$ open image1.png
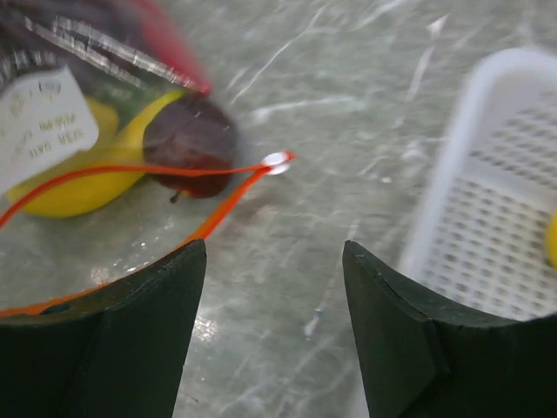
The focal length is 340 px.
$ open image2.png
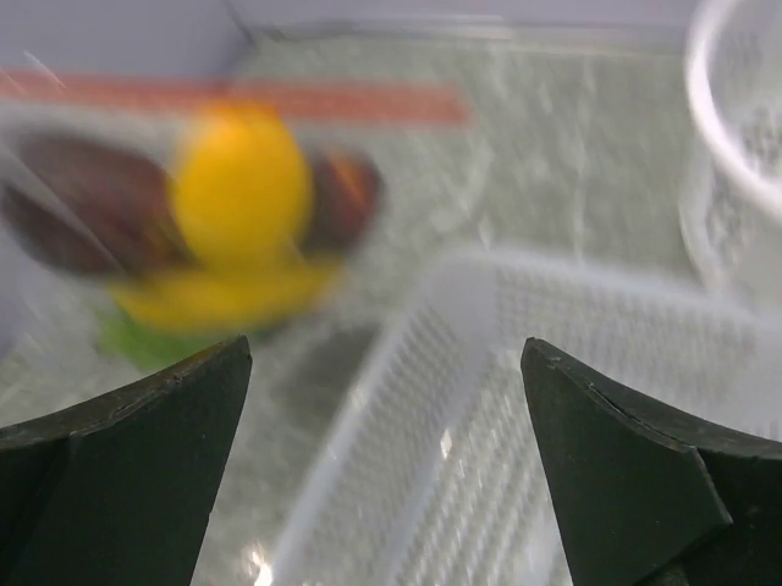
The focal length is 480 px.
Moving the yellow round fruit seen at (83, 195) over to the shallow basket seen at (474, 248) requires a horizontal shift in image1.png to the right.
